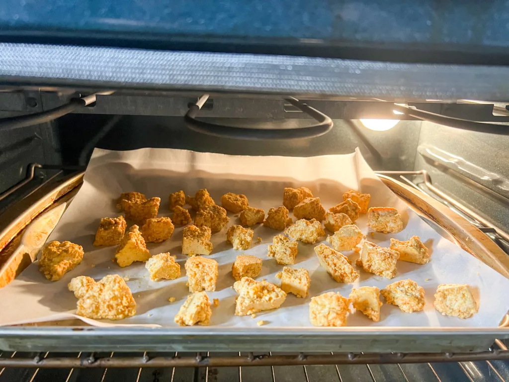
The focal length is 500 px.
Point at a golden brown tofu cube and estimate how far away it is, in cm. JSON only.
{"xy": [103, 297], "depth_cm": 39.0}
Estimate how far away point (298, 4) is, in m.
0.270
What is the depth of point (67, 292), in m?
0.417
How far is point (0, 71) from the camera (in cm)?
27.5
